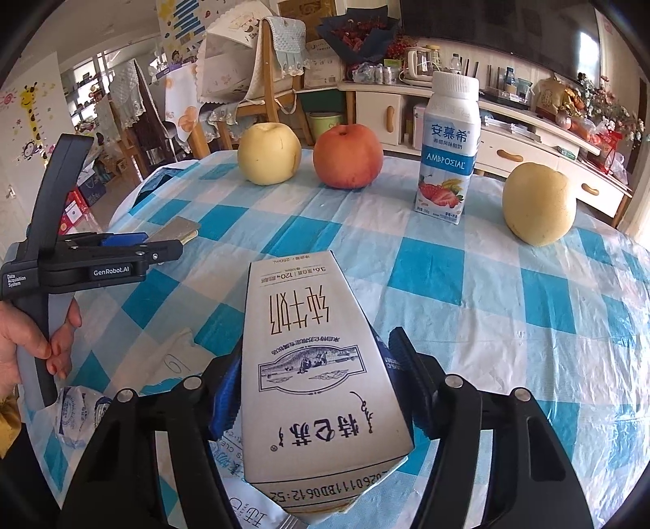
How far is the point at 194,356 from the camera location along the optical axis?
128 mm

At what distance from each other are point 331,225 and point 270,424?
184 millimetres

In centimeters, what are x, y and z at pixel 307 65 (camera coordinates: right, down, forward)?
(-11.4, -120.0, 111.1)

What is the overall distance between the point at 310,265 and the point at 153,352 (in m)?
0.14

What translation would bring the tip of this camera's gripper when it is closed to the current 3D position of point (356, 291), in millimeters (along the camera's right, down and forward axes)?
(19, -21, 46)

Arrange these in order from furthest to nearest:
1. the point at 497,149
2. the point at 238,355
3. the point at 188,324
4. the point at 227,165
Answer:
the point at 497,149, the point at 227,165, the point at 188,324, the point at 238,355

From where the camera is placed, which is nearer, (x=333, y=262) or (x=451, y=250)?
(x=333, y=262)

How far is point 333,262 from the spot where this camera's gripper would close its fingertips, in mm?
45

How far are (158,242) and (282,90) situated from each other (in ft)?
4.76

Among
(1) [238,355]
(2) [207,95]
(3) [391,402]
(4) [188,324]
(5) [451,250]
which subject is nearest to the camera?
(3) [391,402]

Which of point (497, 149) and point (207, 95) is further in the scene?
point (207, 95)

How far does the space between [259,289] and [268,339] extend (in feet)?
0.12

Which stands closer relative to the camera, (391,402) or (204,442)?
(204,442)

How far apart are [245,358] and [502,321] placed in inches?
6.41

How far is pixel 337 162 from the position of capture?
9.25 inches

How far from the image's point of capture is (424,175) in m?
0.20

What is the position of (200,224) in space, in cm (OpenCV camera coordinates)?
(-13.8, -4.9, 24.6)

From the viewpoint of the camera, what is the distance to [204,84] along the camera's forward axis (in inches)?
38.18

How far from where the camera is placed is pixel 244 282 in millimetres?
192

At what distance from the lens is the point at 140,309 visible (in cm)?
18.2

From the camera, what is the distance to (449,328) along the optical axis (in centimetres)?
14.5

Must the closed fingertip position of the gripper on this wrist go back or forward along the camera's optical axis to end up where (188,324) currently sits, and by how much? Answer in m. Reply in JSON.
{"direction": "forward", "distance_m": 0.039}

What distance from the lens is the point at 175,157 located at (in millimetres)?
1160

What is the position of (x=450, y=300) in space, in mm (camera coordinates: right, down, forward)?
(87, 22, 159)

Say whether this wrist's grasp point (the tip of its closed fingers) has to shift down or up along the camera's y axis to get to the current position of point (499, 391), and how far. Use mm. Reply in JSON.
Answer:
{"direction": "down", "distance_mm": 36}

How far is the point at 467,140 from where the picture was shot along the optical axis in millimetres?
155

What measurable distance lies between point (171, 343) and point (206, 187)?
265 millimetres
